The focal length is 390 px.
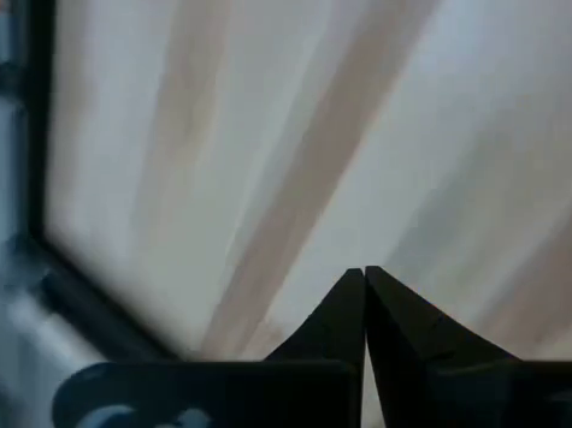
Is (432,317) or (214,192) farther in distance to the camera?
(214,192)

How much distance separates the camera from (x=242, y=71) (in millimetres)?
218

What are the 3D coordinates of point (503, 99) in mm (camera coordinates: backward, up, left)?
(-154, 48, -91)

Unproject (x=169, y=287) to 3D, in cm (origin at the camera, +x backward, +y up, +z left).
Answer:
(-32.4, -6.0, 9.3)

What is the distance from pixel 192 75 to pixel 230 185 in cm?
6.9

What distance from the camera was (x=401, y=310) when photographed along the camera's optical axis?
74 millimetres

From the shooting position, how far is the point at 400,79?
17.4 centimetres

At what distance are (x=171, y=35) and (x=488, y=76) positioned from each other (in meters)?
0.177

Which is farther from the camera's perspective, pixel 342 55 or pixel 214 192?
pixel 214 192

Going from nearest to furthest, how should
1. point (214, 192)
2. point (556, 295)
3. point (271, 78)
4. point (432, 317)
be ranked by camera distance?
point (432, 317) → point (556, 295) → point (271, 78) → point (214, 192)

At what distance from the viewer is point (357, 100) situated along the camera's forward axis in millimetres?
188

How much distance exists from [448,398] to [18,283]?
0.472 m

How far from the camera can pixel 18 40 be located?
0.934ft

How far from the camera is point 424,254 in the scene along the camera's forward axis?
19.6 centimetres

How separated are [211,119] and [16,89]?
0.164 metres

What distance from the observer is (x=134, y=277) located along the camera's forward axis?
1.134 ft

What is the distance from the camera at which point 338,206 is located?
21.4 centimetres

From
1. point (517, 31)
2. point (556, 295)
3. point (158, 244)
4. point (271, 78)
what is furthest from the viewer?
point (158, 244)

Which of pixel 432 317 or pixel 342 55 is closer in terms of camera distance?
pixel 432 317

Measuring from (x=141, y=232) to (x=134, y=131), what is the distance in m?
0.081

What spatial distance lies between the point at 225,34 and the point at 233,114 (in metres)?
0.043

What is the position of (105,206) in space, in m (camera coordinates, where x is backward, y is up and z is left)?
(-0.330, 0.006, 0.145)

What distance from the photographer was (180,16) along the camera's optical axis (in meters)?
0.227
